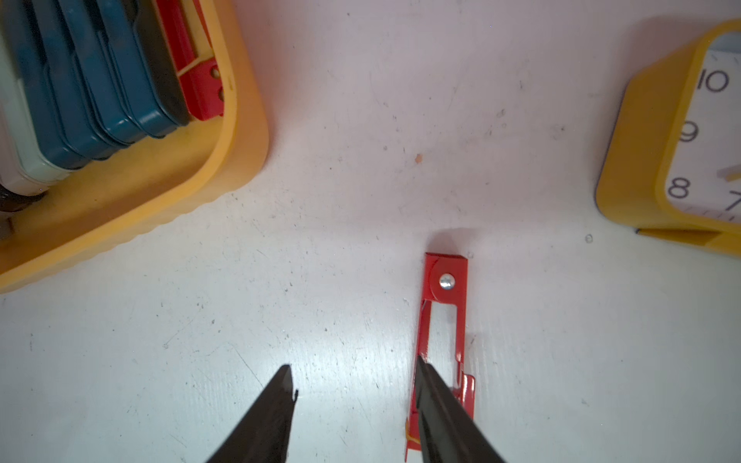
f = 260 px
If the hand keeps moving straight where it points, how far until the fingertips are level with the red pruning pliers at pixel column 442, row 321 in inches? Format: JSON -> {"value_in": 3.5}
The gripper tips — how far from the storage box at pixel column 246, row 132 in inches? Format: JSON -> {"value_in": 5.7}
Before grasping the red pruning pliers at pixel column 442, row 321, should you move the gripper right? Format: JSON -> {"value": true}
